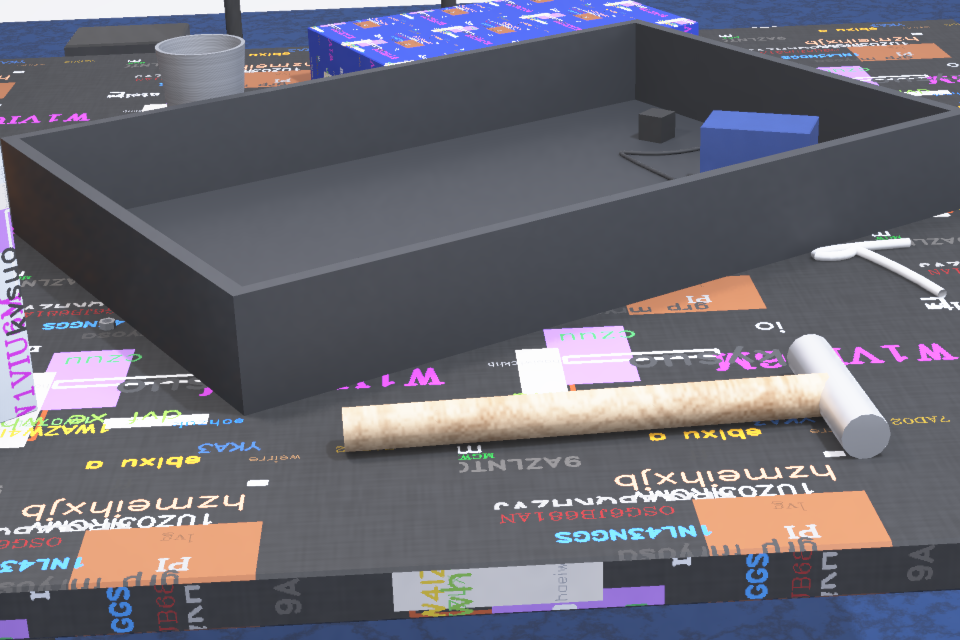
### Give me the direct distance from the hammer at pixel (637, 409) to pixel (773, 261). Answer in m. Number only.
0.3

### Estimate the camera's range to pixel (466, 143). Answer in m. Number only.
1.5

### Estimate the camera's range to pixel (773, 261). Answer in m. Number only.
1.2

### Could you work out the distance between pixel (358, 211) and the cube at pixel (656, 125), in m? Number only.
0.3

